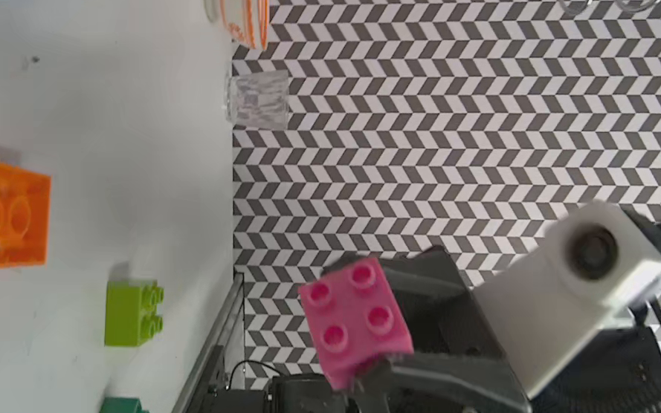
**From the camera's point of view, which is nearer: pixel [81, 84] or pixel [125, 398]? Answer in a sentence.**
When pixel [81, 84] and pixel [125, 398] are compared by distance to the camera, the closer is pixel [81, 84].

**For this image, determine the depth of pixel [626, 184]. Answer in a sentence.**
Pixel [626, 184] is at a depth of 788 millimeters.

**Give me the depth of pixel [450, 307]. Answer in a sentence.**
The range from the camera to pixel [450, 307] is 247 millimeters.

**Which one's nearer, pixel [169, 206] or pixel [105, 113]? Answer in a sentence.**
Of pixel [169, 206] and pixel [105, 113], the camera is closer to pixel [105, 113].

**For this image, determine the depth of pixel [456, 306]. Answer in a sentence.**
In camera coordinates, pixel [456, 306] has a depth of 245 millimeters.

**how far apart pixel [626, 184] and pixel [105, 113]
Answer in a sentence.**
In the real scene, pixel [626, 184] and pixel [105, 113] are separated by 755 millimeters, point to point.

